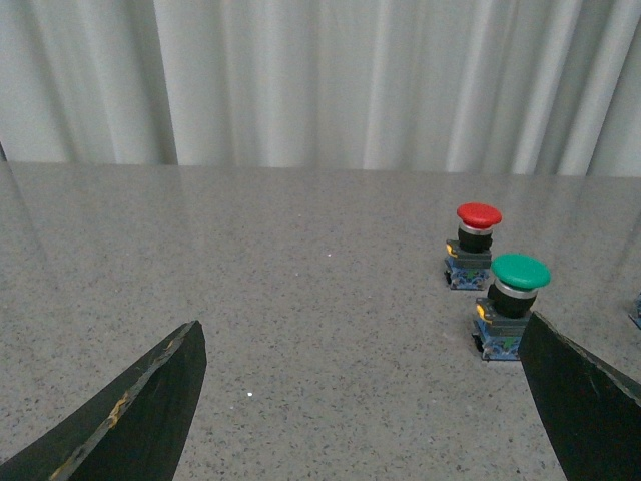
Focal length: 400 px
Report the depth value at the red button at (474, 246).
around 35.9 cm
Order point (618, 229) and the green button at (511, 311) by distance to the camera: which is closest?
the green button at (511, 311)
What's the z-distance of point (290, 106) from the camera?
around 63.6 cm
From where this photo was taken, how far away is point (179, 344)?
around 8.5 cm
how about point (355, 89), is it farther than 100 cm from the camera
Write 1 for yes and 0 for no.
0
